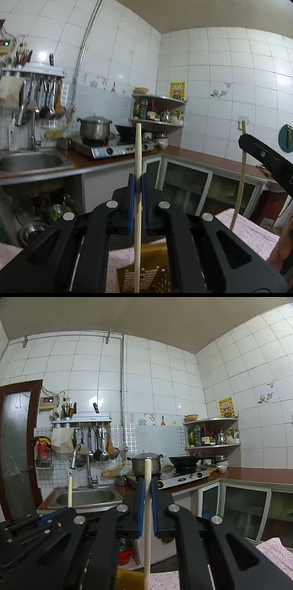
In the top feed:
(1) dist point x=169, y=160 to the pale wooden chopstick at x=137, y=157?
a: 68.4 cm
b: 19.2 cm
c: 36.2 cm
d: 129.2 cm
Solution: d
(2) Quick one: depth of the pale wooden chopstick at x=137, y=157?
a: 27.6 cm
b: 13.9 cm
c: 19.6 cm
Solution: b
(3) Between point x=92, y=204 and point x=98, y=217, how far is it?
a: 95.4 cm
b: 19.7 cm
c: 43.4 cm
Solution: a
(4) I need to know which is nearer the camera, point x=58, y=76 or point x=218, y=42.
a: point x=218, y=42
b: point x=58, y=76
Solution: b
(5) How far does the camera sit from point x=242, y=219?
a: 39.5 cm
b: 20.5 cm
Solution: a
